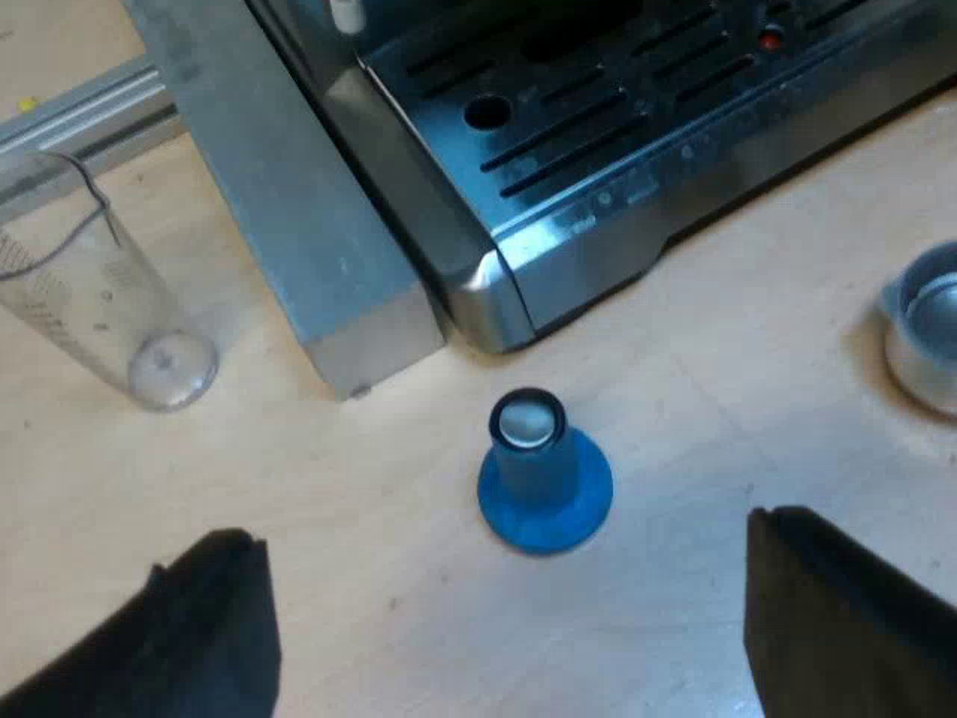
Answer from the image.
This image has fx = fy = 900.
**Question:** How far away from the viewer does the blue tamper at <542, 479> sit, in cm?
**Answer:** 30.0 cm

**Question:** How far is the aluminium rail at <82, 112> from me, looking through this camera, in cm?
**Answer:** 43.7 cm

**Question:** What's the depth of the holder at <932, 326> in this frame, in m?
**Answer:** 0.343 m

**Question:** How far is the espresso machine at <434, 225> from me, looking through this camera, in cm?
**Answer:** 34.8 cm

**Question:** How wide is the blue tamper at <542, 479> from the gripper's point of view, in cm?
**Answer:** 4.9 cm

